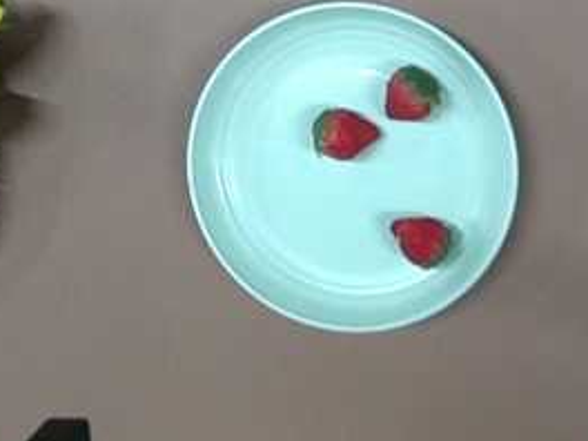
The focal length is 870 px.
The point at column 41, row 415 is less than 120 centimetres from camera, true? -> Yes.
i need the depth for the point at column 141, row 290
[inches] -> Approx. 23.3 inches.
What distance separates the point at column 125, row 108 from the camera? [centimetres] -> Approx. 56.3 centimetres.
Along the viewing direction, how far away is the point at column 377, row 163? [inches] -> Approx. 20.8 inches.
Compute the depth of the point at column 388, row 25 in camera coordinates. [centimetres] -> Approx. 49.8 centimetres.
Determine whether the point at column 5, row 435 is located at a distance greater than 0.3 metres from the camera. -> Yes.
